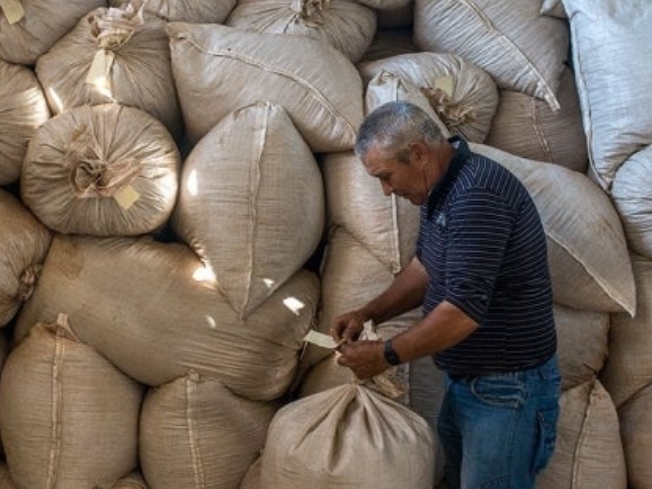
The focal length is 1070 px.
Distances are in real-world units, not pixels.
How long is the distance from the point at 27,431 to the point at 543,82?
5.76 feet

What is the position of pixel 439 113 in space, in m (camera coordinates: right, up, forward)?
(0.32, 0.37, 3.01)

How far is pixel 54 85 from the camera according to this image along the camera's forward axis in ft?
9.55

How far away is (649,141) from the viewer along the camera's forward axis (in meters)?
2.90

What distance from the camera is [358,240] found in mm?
2926

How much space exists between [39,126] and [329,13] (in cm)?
90

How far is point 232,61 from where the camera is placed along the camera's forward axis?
292 cm

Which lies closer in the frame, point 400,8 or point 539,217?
point 539,217

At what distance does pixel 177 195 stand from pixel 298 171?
334mm

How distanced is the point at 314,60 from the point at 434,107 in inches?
14.4

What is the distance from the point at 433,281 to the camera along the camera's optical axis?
2472mm

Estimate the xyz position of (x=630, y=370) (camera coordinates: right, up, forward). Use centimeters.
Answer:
(84, -35, 293)

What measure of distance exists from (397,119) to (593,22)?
3.08ft

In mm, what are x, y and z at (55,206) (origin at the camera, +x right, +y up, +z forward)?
(-709, 101, 2799)

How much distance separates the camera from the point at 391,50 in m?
3.37

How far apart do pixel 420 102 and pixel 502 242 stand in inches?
30.1

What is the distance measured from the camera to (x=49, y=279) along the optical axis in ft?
9.43

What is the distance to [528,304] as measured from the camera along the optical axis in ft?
7.96

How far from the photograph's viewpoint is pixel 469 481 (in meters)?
2.49
